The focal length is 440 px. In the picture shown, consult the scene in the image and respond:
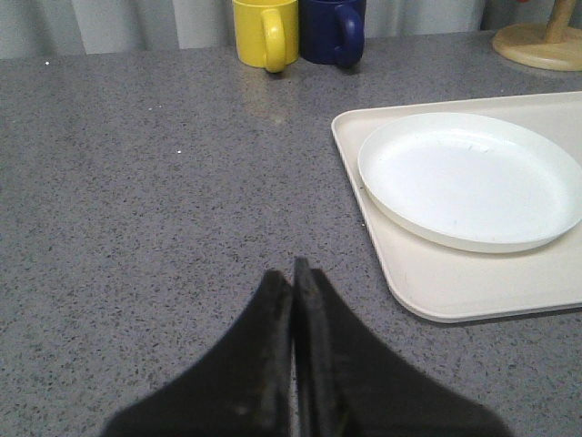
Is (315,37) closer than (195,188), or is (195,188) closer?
(195,188)

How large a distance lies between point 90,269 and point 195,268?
0.249ft

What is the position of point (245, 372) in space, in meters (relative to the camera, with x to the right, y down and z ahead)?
(-0.007, 0.028, 0.072)

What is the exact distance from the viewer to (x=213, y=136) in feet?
1.538

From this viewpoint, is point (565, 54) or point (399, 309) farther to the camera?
point (565, 54)

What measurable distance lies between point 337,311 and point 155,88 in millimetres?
522

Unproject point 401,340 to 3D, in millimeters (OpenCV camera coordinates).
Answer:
(68, 87, 277)

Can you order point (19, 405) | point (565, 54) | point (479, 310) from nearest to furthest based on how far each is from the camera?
point (19, 405) < point (479, 310) < point (565, 54)

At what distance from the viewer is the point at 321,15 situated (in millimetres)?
559

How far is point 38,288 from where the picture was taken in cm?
31.4

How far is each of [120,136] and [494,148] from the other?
37.7cm

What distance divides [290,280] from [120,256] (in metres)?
0.131

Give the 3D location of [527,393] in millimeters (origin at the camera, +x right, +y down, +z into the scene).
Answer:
(131, 109, 250)

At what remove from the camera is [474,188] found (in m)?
0.387

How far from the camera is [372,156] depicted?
419mm

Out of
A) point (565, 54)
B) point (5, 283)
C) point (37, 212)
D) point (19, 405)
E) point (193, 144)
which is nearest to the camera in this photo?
point (19, 405)

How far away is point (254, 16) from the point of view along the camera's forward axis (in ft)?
1.819

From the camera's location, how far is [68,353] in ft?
0.899

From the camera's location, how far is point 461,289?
0.306 metres

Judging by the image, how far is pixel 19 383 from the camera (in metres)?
0.260

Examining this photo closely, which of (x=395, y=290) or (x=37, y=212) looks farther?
(x=37, y=212)

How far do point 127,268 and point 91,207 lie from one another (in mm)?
87

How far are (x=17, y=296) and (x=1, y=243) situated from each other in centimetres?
6.4
